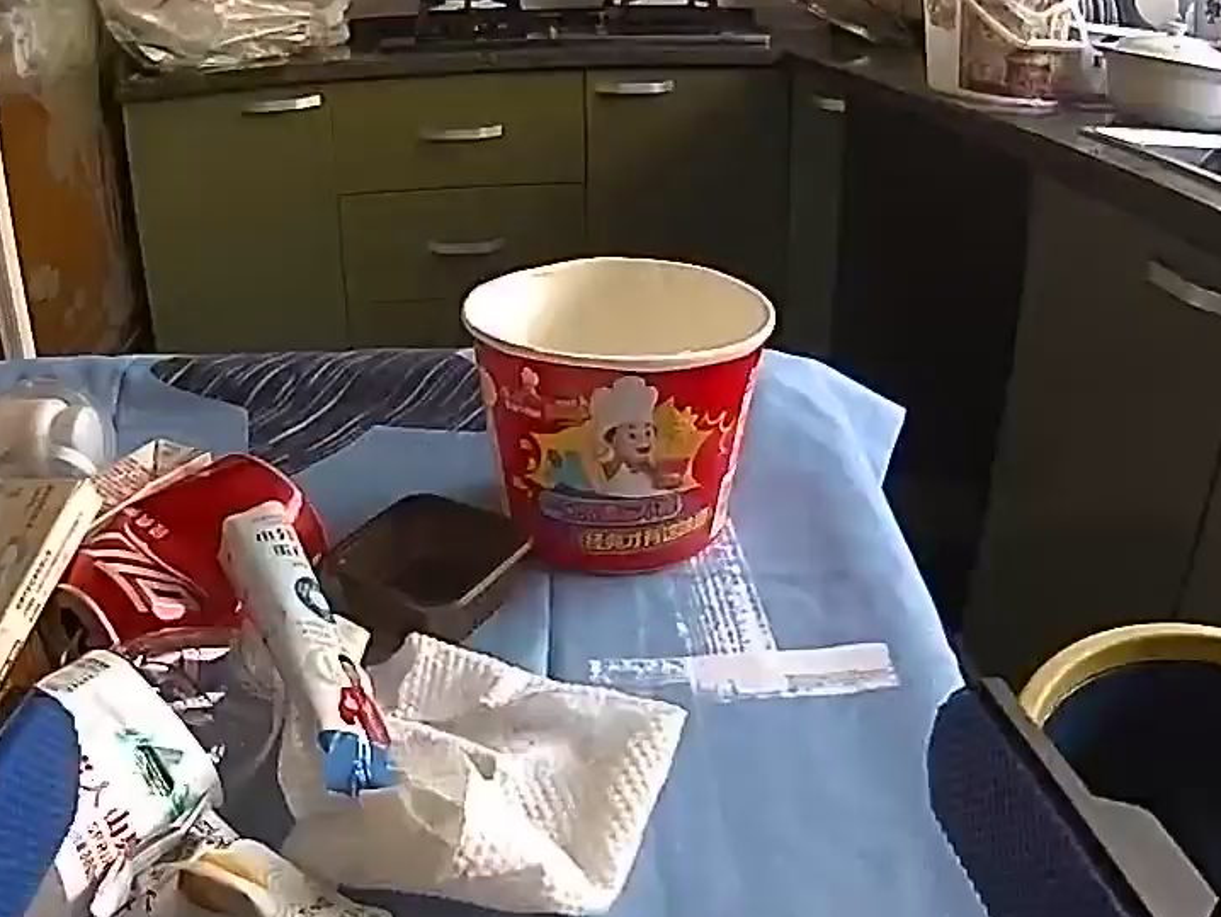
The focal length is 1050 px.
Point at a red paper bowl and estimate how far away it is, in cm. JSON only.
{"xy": [614, 412], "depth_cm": 41.2}
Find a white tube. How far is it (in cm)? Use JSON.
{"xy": [306, 633], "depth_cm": 33.1}
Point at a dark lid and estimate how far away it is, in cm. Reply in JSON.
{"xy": [425, 560], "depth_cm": 42.4}
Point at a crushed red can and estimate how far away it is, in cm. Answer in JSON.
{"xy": [177, 560], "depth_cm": 39.4}
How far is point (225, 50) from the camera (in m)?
1.869
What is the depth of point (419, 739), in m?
0.337
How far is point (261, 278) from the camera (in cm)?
201.5
